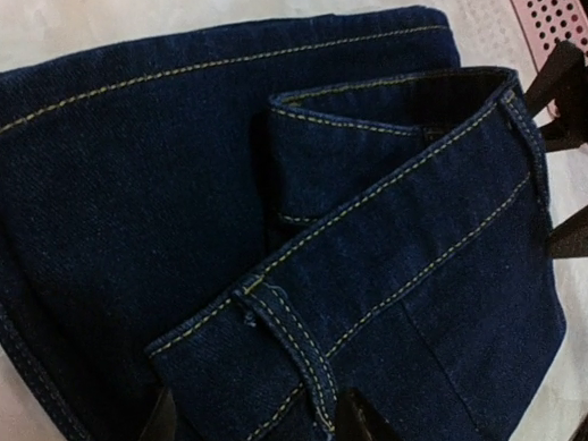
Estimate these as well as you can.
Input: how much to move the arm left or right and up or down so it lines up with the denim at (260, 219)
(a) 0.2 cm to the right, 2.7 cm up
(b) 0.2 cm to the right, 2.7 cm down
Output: (a)
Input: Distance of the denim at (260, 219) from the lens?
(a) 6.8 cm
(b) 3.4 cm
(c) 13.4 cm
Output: (c)
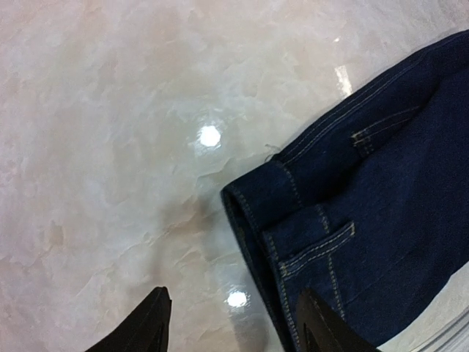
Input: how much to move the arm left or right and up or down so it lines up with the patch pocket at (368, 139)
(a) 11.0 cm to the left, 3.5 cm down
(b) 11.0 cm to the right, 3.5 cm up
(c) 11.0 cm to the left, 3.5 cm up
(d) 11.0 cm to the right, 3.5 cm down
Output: (b)
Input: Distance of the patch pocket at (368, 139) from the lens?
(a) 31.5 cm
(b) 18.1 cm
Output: (b)
